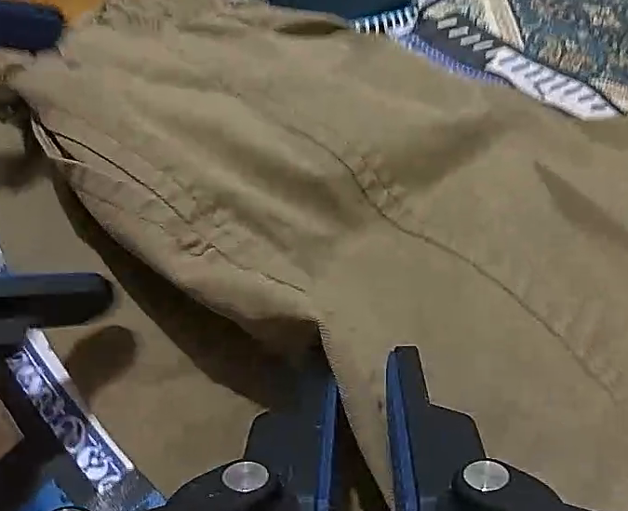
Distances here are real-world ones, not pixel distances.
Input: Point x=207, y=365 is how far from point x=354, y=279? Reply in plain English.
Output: Taking depth into account, point x=354, y=279 and point x=207, y=365 are 4.4 centimetres apart.
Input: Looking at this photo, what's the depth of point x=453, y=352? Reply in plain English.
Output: The estimated depth of point x=453, y=352 from the camera is 14.3 centimetres.
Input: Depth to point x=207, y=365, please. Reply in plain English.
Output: In this image, the depth of point x=207, y=365 is roughly 14.3 centimetres.
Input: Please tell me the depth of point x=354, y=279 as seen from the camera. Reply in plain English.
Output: From where the picture was taken, point x=354, y=279 is about 15.1 centimetres away.
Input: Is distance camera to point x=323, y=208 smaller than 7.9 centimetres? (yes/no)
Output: no
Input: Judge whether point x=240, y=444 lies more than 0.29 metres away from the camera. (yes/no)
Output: no
